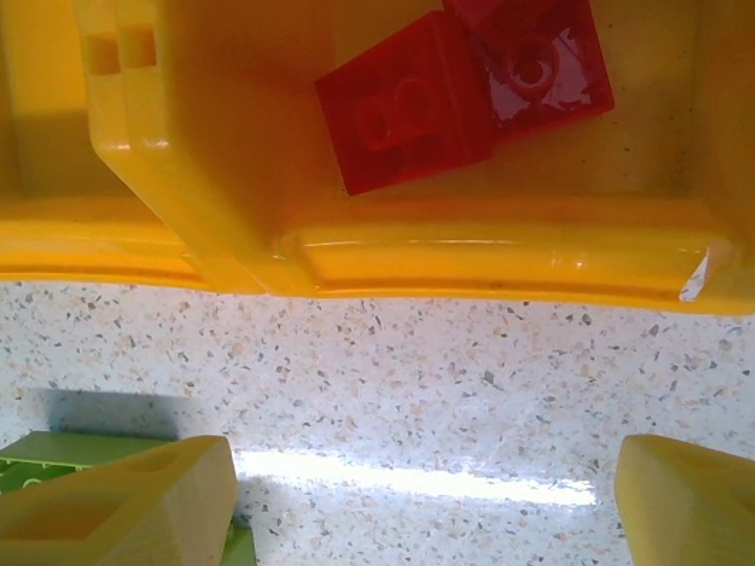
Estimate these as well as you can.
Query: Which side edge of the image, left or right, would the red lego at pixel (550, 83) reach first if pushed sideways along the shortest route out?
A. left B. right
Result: B
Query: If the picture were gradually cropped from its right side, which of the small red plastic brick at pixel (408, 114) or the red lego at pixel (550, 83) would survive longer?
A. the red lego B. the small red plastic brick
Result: B
